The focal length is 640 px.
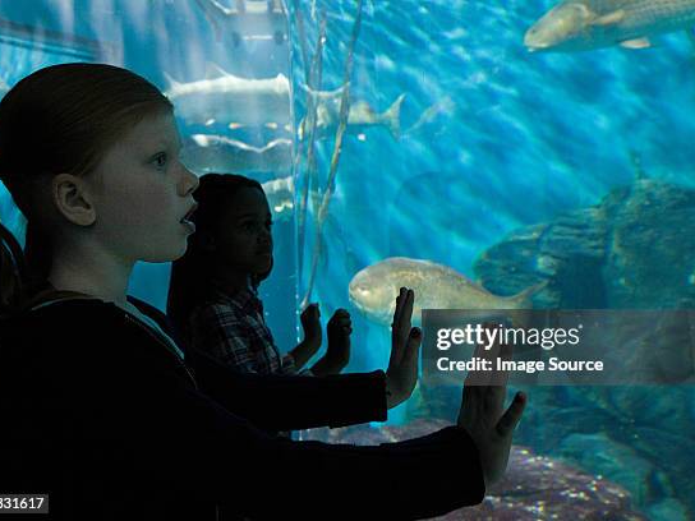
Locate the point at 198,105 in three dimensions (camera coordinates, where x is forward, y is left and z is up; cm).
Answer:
(395, 91, 95)

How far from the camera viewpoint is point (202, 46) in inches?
153

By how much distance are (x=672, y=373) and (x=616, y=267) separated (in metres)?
1.13

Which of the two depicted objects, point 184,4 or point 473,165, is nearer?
point 184,4

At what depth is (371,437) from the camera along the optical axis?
4507 millimetres

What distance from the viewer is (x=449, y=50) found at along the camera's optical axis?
27.3 ft

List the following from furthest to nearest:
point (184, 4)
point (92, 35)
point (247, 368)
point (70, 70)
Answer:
point (184, 4) → point (92, 35) → point (247, 368) → point (70, 70)

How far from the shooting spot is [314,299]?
5717 mm

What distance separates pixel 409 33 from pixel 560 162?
264cm

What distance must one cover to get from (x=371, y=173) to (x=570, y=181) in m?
3.98

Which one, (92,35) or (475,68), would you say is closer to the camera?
(92,35)

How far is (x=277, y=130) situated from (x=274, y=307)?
118 centimetres

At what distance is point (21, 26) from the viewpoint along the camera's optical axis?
265cm

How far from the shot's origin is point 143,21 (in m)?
3.48

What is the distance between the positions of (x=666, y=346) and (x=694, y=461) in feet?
3.33

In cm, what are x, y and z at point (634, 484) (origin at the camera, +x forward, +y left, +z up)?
(520, -233, -182)

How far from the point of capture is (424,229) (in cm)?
836

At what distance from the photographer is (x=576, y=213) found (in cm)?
638

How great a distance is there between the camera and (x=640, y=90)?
8119mm

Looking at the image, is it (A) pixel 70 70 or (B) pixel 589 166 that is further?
(B) pixel 589 166

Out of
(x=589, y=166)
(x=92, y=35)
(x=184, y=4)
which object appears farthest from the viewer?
(x=589, y=166)

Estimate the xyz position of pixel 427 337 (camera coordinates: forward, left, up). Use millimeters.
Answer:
(3187, -397, -384)

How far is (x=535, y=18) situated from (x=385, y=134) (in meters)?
4.08
